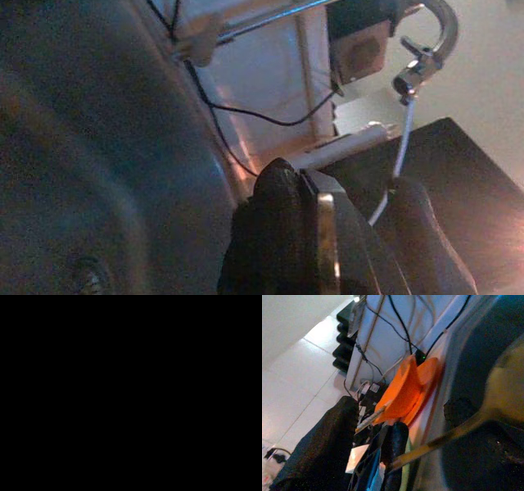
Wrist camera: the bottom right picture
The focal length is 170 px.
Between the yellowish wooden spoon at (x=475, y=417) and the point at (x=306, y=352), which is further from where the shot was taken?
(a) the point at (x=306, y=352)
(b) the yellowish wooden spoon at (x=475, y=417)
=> a
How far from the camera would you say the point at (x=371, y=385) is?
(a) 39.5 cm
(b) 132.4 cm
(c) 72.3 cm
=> c
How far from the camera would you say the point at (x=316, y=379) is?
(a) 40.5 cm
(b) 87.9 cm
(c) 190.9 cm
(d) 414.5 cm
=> b
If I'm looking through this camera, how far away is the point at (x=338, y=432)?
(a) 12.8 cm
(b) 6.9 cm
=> b
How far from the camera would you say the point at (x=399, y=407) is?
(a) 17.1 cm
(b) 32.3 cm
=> b
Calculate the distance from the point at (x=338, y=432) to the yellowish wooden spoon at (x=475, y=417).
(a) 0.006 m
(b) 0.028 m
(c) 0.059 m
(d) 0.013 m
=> c
